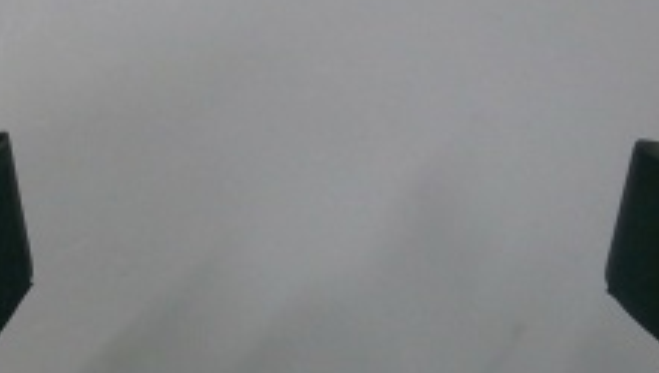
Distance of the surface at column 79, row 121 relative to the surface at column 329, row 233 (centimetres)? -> 6.5cm
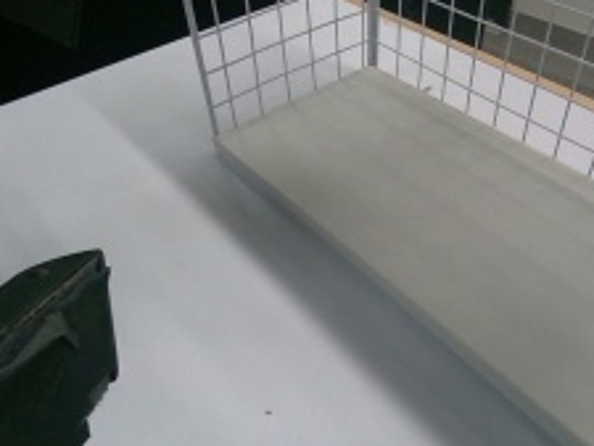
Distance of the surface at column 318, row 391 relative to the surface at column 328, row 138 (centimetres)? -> 19.0cm
